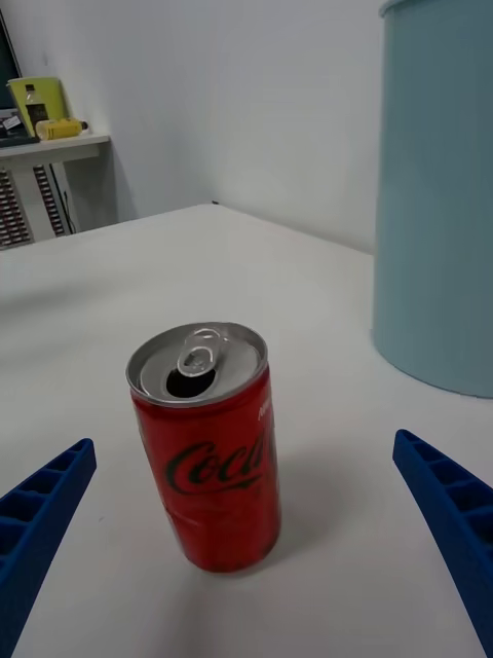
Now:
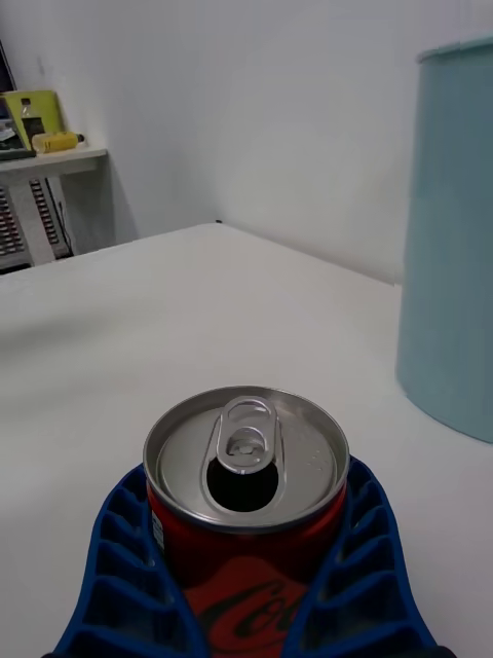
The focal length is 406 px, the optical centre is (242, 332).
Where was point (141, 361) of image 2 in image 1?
[128, 325]
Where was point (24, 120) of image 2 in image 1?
[28, 107]
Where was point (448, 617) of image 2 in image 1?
[393, 537]
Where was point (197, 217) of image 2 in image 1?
[195, 200]
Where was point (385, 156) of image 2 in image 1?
[371, 128]
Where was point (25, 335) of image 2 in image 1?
[19, 303]
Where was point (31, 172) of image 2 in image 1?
[34, 157]
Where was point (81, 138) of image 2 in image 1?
[85, 125]
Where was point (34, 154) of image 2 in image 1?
[37, 140]
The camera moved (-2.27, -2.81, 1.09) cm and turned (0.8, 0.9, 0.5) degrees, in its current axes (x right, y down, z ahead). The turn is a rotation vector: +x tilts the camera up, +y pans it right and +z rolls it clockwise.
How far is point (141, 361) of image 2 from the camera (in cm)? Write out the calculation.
Match in image 1: (128, 325)
Lens distortion: small
With the camera's turn undone = (128, 325) rotated by (-0.8, -0.9, -0.5) degrees = (121, 332)
Shift in y = 332 - 361 = -29 px
Pixels from centre = 332 - 332 = 0 px
Depth = (focal length * move down - pixels from centre * move ahead) / shift = (406 * (-2.81) - 0 * 1.09) / (-29) = (-1140.86 - 0) / (-29) = -1140.86 / (-29) = 39.3 cm
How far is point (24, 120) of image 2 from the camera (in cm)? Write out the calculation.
Match in image 1: (28, 107)
Lens distortion: small
With the camera's turn undone = (28, 107) rotated by (-0.8, -0.9, -0.5) degrees = (20, 114)
Shift in y = 114 - 120 = -6 px, too small to triangulate
Depth ≈ 142.7 cm
